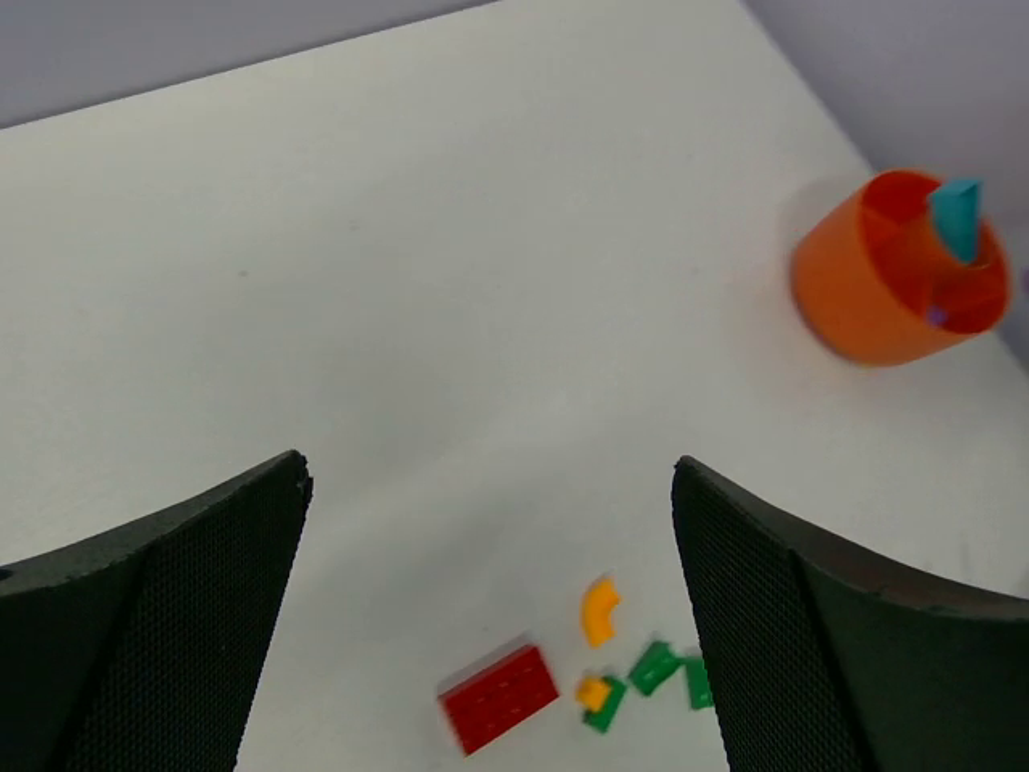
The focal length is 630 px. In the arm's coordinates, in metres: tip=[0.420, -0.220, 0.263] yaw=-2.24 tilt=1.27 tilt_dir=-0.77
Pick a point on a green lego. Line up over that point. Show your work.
Green lego: at (655, 666)
Going straight down, the gripper lands at: (372, 566)
Offset right in the picture ≈ 0.182 m
Offset up in the picture ≈ -0.055 m
Picture right, in the arm's axes = (cos(yaw), sin(yaw)) = (cos(-2.24), sin(-2.24)) = (-0.620, -0.784)
Picture up, in the arm's axes = (-sin(yaw), cos(yaw)) = (0.784, -0.620)
Move = offset right × picture right + offset up × picture up = 0.182 × (-0.620, -0.784) + (-0.055) × (0.784, -0.620) = (-0.156, -0.109) m
Goal = tip + move = (0.420, -0.220) + (-0.156, -0.109) = (0.264, -0.329) m
Distance to move = √((-0.156)² + (-0.109)²) = 0.190 m
Lined up already (within 0.02 m)? 0.190 ≥ 0.02, so no
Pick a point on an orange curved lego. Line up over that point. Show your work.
Orange curved lego: at (602, 595)
Going straight down, the gripper lands at: (372, 566)
Offset right in the picture ≈ 0.148 m
Offset up in the picture ≈ -0.012 m
Picture right, in the arm's axes = (cos(yaw), sin(yaw)) = (cos(-2.24), sin(-2.24)) = (-0.620, -0.784)
Picture up, in the arm's axes = (-sin(yaw), cos(yaw)) = (0.784, -0.620)
Move = offset right × picture right + offset up × picture up = 0.148 × (-0.620, -0.784) + (-0.012) × (0.784, -0.620) = (-0.101, -0.109) m
Goal = tip + move = (0.420, -0.220) + (-0.101, -0.109) = (0.319, -0.329) m
Distance to move = √((-0.101)² + (-0.109)²) = 0.149 m
Lined up already (within 0.02 m)? 0.149 ≥ 0.02, so no
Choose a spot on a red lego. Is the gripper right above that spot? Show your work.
Red lego: at (505, 692)
Going straight down, the gripper lands at: (372, 566)
Offset right in the picture ≈ 0.080 m
Offset up in the picture ≈ -0.067 m
Picture right, in the arm's axes = (cos(yaw), sin(yaw)) = (cos(-2.24), sin(-2.24)) = (-0.620, -0.784)
Picture up, in the arm's axes = (-sin(yaw), cos(yaw)) = (0.784, -0.620)
Move = offset right × picture right + offset up × picture up = 0.080 × (-0.620, -0.784) + (-0.067) × (0.784, -0.620) = (-0.102, -0.021) m
Goal = tip + move = (0.420, -0.220) + (-0.102, -0.021) = (0.318, -0.241) m
Distance to move = √((-0.102)² + (-0.021)²) = 0.104 m
Lined up (within 0.02 m)? 0.104 ≥ 0.02, so no
